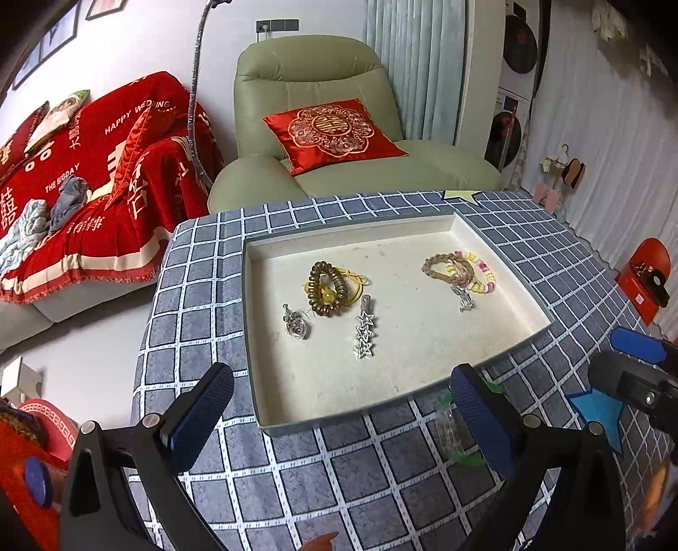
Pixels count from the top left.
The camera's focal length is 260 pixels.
quick check: the spot at (544,254) or the spot at (498,212) closer to cam?
The spot at (544,254)
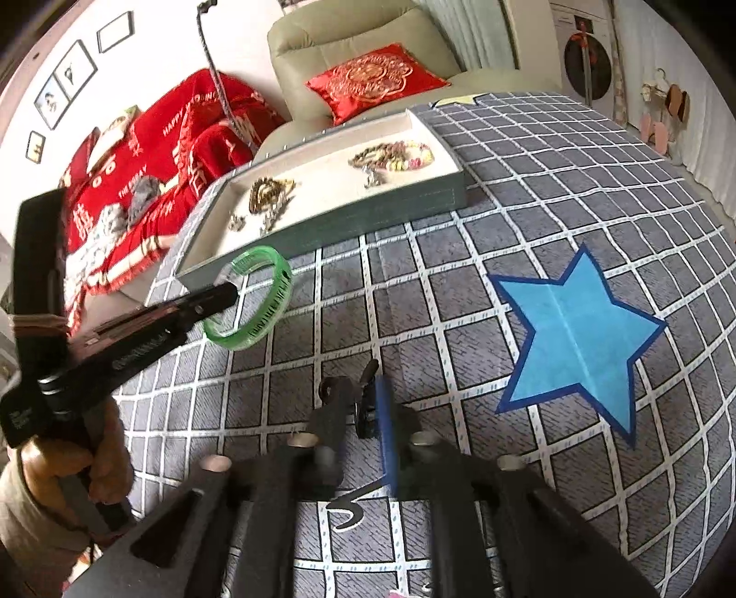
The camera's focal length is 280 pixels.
quick check: the spot at (329,267) or the spot at (482,290) closer to cam?
The spot at (482,290)
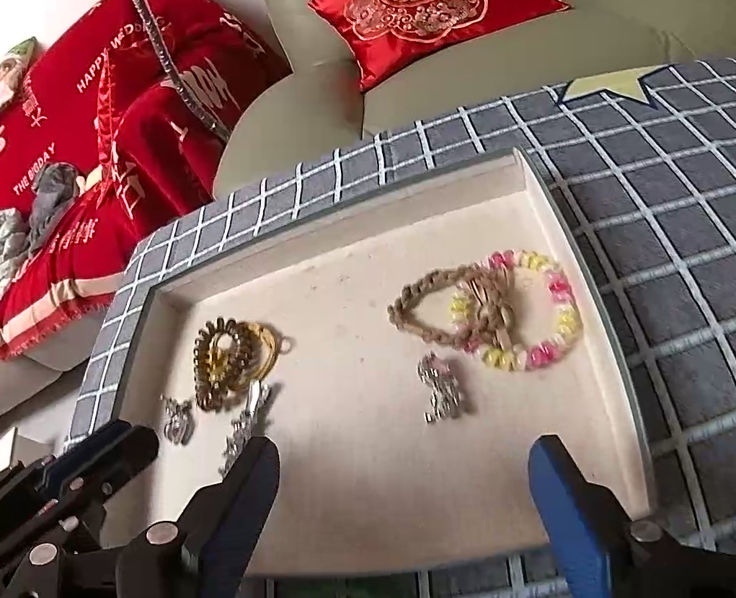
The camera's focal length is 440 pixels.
quick check: the spot at (61,266) or the spot at (336,332) closer to cam?
The spot at (336,332)
